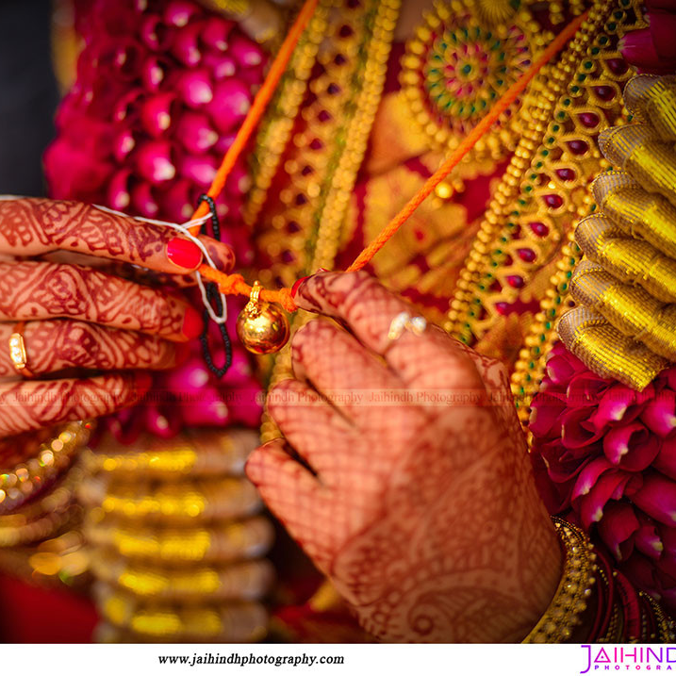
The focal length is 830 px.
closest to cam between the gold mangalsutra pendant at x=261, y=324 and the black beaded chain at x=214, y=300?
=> That would be the gold mangalsutra pendant.
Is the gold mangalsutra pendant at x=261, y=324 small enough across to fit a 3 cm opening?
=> Yes
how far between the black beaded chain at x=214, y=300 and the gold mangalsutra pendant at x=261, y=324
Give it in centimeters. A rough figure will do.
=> About 5 cm apart.
